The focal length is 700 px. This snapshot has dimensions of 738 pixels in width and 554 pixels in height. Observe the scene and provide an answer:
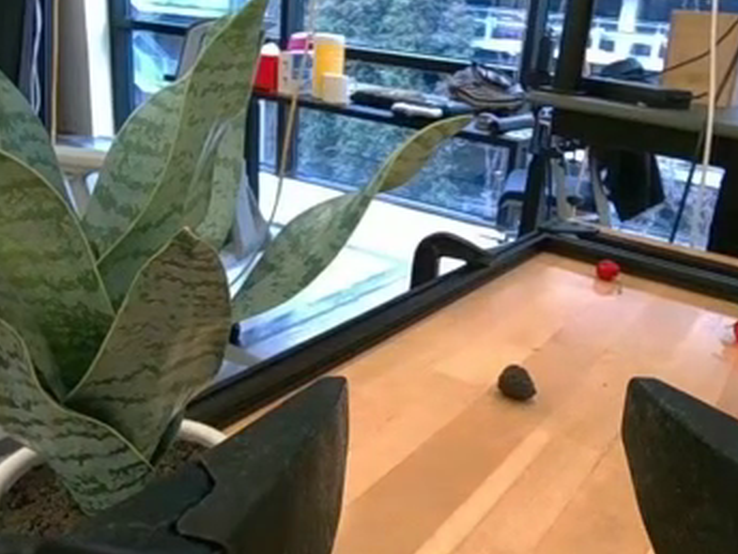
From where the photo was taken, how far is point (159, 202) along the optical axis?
0.209 meters

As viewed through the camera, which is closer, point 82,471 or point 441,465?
point 82,471

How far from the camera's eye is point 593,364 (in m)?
0.548

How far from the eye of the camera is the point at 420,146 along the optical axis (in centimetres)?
21.6

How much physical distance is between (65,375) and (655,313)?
58.6 cm

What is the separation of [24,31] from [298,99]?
184.8 centimetres

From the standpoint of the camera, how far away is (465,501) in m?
0.380

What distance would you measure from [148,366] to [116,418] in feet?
0.089

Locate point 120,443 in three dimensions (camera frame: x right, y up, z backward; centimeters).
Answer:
(-7.9, -5.4, -22.8)

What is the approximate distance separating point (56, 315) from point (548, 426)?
0.343 m

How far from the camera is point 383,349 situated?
1.799 ft

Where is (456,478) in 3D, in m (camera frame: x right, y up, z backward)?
(0.052, -0.117, -0.399)

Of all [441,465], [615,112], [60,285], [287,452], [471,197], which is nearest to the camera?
[287,452]

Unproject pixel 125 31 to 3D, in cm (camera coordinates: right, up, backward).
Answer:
(-155.2, 157.7, -457.9)

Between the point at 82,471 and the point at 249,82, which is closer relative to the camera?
the point at 249,82

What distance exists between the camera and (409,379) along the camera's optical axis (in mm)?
506

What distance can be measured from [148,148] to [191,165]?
3.3 cm

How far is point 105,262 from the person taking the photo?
0.679ft

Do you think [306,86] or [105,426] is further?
[306,86]

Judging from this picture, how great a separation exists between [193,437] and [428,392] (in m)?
0.235

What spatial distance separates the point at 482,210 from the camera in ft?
11.314

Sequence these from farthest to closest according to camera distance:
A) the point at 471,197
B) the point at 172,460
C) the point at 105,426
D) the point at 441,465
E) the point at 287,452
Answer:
the point at 471,197 > the point at 441,465 > the point at 172,460 > the point at 105,426 > the point at 287,452

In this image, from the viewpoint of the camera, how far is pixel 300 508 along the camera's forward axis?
0.081 meters
